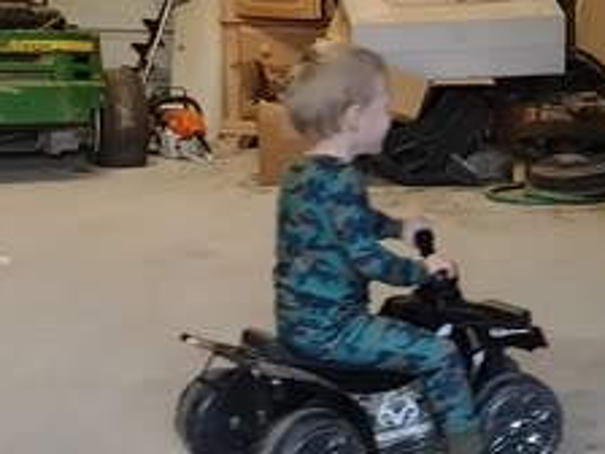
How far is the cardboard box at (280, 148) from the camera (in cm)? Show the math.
Endpoints: (277, 102), (278, 185)
Real size: about 33.4 cm
Size in the image = sqrt((278 - 277)^2 + (185 - 102)^2) = 83 px
Focal length: about 1560 px
Depth = focal length * real size / size in the image = 1560 * 33.4 / 83 = 627.8 cm
